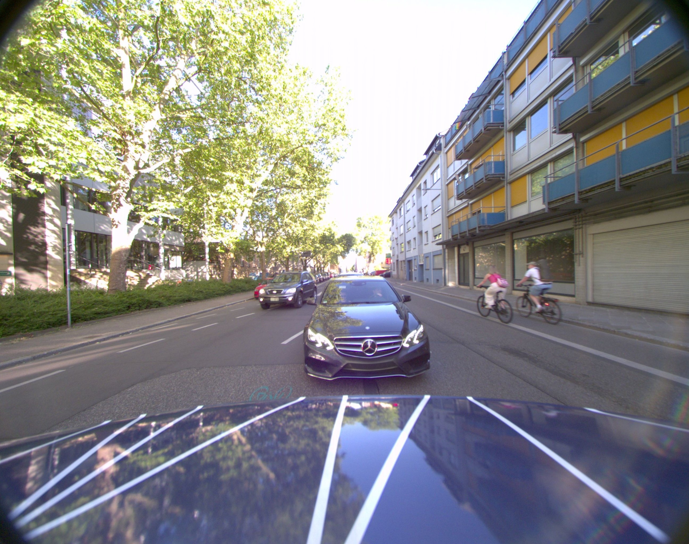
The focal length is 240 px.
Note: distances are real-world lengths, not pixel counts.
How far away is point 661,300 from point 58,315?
17825mm

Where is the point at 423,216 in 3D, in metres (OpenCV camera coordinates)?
(8.85, -6.64, 27.60)

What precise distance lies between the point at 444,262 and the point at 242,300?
55.4 ft

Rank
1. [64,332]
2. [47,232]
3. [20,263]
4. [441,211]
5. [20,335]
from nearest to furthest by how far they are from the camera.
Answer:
[20,335], [64,332], [20,263], [47,232], [441,211]

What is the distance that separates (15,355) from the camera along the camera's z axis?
18.2 ft

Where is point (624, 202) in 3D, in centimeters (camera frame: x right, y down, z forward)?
(867, -225, 754)

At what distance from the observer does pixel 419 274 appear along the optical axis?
3011 centimetres

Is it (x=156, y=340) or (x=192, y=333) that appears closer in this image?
(x=156, y=340)

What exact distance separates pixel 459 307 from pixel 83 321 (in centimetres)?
1410

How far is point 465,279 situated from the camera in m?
18.1

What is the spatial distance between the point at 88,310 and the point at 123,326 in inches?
51.6

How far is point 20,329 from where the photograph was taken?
21.6ft

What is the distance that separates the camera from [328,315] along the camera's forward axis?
4623 millimetres

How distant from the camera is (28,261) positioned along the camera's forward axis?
41.7ft

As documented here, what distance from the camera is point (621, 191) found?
642 centimetres

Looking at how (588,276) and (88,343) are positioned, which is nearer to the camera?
(88,343)

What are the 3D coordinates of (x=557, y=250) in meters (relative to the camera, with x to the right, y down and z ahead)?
(14.60, -1.64, 16.68)

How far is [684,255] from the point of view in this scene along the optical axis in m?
6.33

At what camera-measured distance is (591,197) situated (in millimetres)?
7166

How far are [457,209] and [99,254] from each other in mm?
30738

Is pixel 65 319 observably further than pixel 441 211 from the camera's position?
No

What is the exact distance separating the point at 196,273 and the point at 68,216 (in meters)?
22.8

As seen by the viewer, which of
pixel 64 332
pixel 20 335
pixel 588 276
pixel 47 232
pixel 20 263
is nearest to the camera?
pixel 20 335
